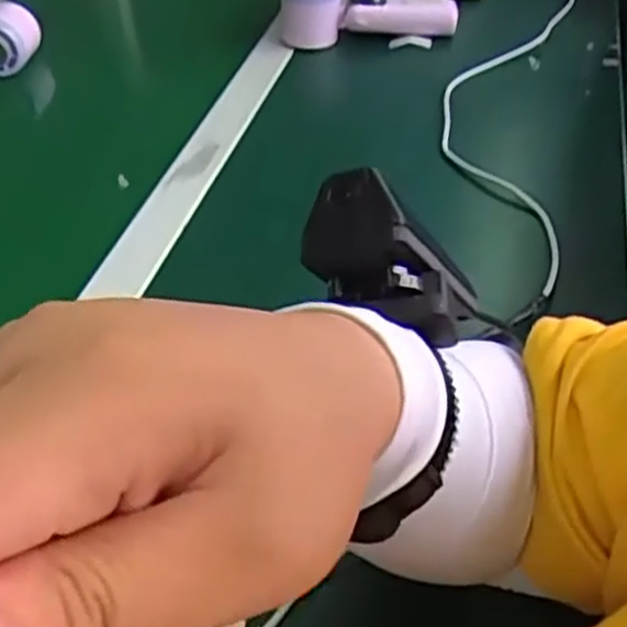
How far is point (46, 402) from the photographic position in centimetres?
12.2

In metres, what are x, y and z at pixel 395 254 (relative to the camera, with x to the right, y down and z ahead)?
(0.023, -0.017, 0.230)

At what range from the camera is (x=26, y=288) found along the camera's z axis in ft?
3.30

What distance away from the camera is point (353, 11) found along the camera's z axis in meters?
0.78

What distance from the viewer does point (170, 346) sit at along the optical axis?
0.433ft

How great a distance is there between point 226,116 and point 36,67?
0.24m

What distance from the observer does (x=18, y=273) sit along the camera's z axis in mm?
993

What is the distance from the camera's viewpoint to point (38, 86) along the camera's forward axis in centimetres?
85.6

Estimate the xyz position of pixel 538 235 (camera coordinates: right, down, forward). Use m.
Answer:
(0.155, -0.054, 0.568)

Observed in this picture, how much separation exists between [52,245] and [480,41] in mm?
535

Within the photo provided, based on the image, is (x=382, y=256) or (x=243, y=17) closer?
(x=382, y=256)

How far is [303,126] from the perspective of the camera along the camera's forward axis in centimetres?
71.9

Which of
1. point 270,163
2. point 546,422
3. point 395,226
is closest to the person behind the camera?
point 395,226

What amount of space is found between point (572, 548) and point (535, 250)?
329 millimetres

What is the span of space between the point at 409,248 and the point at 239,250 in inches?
22.77

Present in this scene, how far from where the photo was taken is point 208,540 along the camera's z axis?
12.7 centimetres

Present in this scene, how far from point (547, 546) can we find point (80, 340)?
0.22 metres

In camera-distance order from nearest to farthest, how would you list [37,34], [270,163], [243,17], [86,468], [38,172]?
[86,468] < [270,163] < [37,34] < [38,172] < [243,17]

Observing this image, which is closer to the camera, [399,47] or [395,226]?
[395,226]

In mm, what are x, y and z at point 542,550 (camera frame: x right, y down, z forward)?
(82, 85, 298)

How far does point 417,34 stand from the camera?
2.550 feet

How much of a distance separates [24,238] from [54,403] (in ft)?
2.94

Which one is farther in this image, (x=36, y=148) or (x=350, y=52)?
(x=36, y=148)
